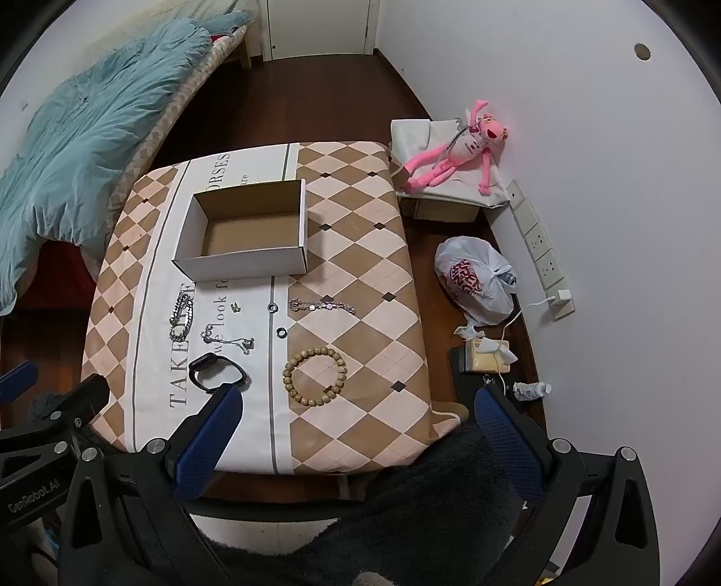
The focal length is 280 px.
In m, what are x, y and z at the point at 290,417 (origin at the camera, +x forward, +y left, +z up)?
(0.313, 0.082, -0.134)

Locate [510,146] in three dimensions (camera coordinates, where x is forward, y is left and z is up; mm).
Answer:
(665, -474, 500)

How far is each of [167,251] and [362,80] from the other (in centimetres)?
180.3

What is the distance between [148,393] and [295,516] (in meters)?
0.267

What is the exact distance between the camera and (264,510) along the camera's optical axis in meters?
0.295

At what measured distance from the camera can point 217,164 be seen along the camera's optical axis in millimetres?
455

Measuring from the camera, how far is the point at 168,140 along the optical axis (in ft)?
3.631

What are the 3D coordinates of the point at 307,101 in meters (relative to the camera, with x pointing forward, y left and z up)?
(1.264, 0.295, 1.186)

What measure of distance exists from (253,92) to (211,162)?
4.739 feet

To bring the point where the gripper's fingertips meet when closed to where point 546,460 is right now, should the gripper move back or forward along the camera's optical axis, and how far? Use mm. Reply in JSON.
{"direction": "back", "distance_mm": 72}

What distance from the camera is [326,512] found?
0.301 m

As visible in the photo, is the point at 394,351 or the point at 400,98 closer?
the point at 394,351

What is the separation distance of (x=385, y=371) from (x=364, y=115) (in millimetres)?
1413

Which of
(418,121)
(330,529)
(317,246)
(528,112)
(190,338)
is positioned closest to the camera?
(330,529)

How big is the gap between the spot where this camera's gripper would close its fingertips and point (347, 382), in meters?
0.212

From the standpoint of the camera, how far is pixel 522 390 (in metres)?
0.693

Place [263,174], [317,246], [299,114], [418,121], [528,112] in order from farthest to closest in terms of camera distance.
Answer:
[299,114], [418,121], [528,112], [263,174], [317,246]

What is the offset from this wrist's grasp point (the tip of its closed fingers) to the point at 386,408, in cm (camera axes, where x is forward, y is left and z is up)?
(19.5, -3.4, -8.8)

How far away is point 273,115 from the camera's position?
3.921ft

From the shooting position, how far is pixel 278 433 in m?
0.304

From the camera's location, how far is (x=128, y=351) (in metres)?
0.315

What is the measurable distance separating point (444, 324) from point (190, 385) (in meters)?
0.718

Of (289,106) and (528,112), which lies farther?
(289,106)

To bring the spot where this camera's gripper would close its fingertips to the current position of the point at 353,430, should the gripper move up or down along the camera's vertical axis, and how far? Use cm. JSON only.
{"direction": "down", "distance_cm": 11.2}

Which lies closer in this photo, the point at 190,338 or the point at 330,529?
the point at 330,529

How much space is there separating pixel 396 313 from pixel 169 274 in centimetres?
35.5

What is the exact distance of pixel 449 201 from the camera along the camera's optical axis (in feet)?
2.605
